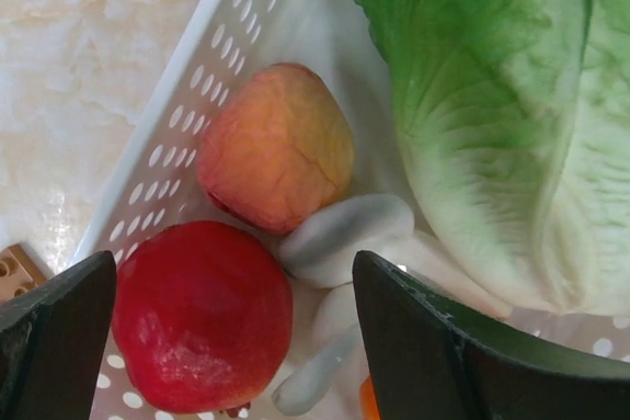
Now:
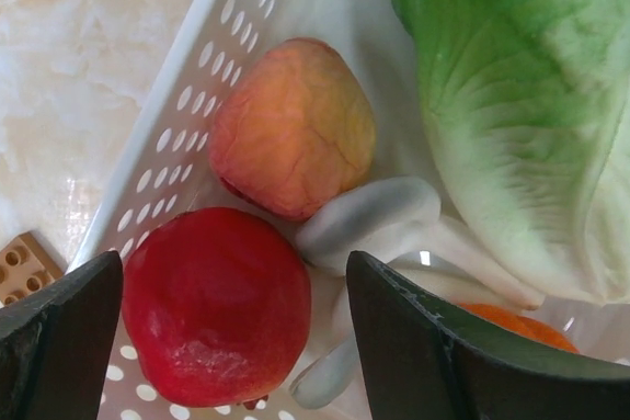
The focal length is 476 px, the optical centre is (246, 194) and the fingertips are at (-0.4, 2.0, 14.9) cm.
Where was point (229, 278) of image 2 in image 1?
[215, 288]
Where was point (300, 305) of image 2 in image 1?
[282, 314]
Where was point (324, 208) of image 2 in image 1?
[306, 222]
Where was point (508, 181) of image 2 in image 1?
[475, 198]
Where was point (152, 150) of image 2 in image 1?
[145, 165]
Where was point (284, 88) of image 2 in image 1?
[269, 108]
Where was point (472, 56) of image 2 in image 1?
[441, 83]
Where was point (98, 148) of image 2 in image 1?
[88, 163]
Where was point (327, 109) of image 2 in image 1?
[308, 129]
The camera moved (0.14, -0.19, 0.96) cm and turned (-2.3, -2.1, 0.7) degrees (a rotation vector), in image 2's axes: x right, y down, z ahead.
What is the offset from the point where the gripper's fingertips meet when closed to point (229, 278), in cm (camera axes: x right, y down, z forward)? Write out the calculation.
Match in image 1: (215, 288)
Lens distortion: small
With the camera's turn undone = (215, 288) rotated by (2.3, 2.1, -0.7) degrees = (234, 268)
Shift in y = 268 - 278 = -10 px
Pixels from centre = 268 - 194 = 74 px
Depth = (focal length * move down - pixels from centre * move ahead) / shift = (476 * (-0.19) - 74 * 0.96) / (-10) = (-90.44 - 71.04) / (-10) = -161.48 / (-10) = 16.1 cm
Right of the camera = (x - centre x) * depth / focal length = (229 - 246) * 16.1 / 476 = -0.6 cm
Down from the camera = (y - centre y) * depth / focal length = (278 - 194) * 16.1 / 476 = 2.8 cm
Offset = (right, down, depth) - fingertips = (-0.6, 2.8, 16.1) - (-0.4, 2.0, 14.9) = (-0.2, 0.8, 1.2) cm
Between the fingers? maybe
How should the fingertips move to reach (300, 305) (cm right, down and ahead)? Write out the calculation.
Match in image 1: (282, 314)
Lens distortion: small
With the camera's turn undone = (282, 314) rotated by (2.3, 2.1, -0.7) degrees = (301, 294)
Shift in y = 294 - 305 = -11 px
Pixels from centre = 294 - 194 = 100 px
Depth = (focal length * move down - pixels from centre * move ahead) / shift = (476 * (-0.19) - 100 * 0.96) / (-11) = (-90.44 - 96) / (-11) = -186.44 / (-11) = 16.9 cm
Right of the camera = (x - centre x) * depth / focal length = (300 - 246) * 16.9 / 476 = 1.9 cm
Down from the camera = (y - centre y) * depth / focal length = (305 - 194) * 16.9 / 476 = 3.9 cm
Offset = (right, down, depth) - fingertips = (1.9, 3.9, 16.9) - (-0.4, 2.0, 14.9) = (2.3, 1.9, 2.0) cm
Between the fingers? no
